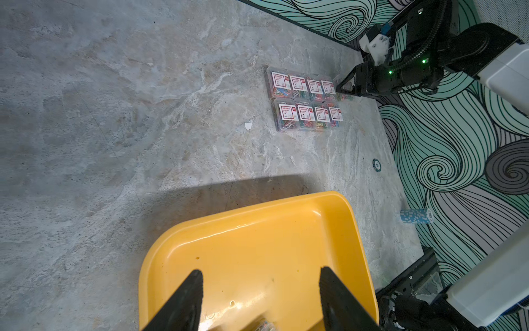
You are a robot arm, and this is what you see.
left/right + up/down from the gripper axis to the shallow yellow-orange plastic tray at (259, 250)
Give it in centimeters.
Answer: 0.2 centimeters to the left; 16.8 centimeters down.
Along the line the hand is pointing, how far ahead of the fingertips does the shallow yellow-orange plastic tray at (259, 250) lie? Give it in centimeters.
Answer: Approx. 16.0 centimeters.
